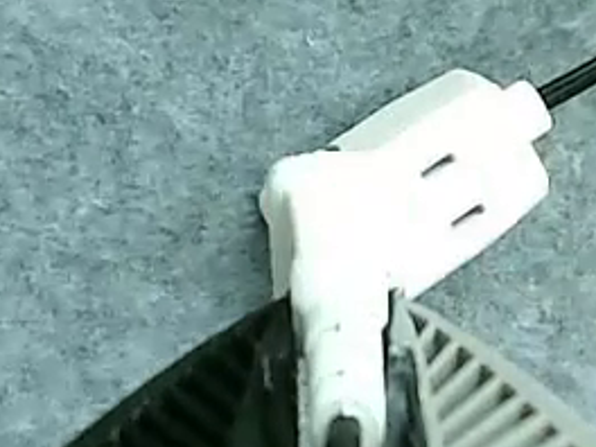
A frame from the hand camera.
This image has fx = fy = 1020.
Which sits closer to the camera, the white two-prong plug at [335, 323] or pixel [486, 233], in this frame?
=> The white two-prong plug at [335, 323]
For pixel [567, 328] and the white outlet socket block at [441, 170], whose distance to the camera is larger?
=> Pixel [567, 328]
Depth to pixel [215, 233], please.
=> 19.9 centimetres
